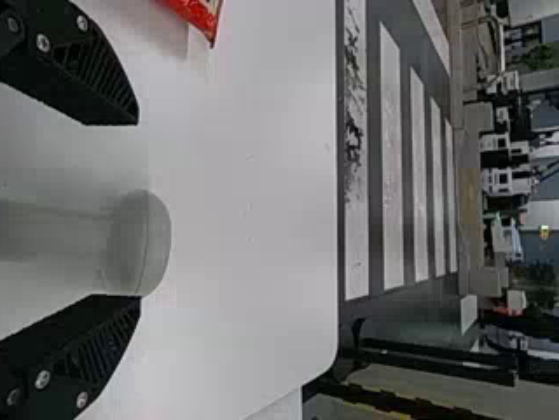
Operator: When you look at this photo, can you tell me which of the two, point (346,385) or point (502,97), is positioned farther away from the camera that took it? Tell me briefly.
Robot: Of point (346,385) and point (502,97), the one with the larger depth is point (502,97).
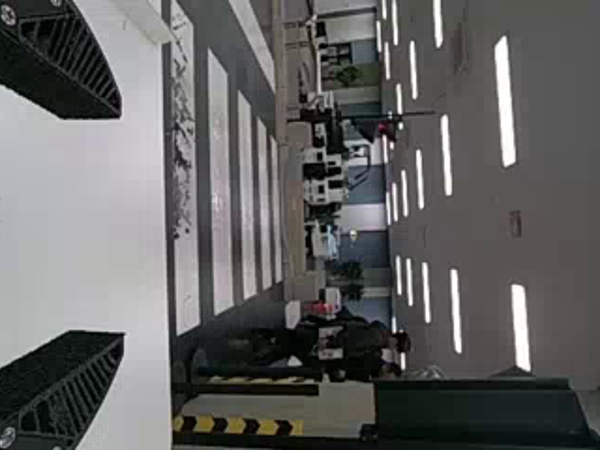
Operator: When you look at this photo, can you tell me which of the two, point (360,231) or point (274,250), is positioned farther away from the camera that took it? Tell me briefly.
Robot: Of point (360,231) and point (274,250), the one with the larger depth is point (360,231).
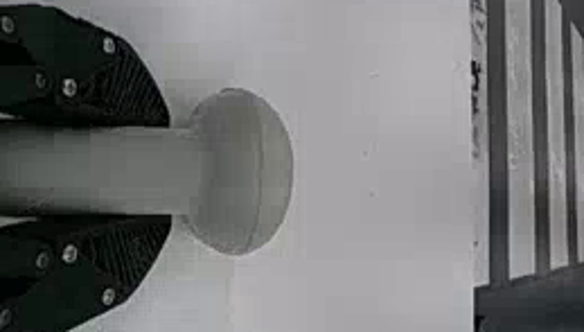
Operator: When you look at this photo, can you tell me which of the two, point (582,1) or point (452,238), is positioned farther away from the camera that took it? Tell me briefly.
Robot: Of point (582,1) and point (452,238), the one with the larger depth is point (582,1).
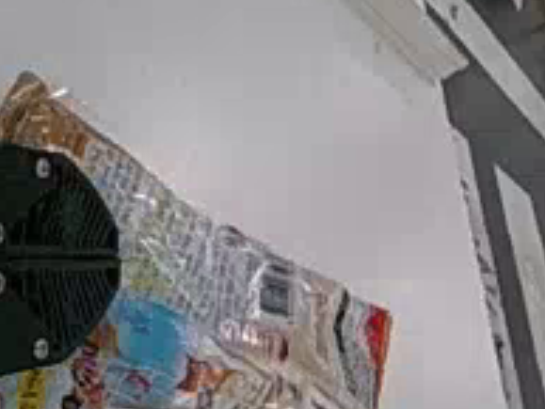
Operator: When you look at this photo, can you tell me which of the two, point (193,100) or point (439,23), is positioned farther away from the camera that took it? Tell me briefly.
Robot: Of point (193,100) and point (439,23), the one with the larger depth is point (439,23).
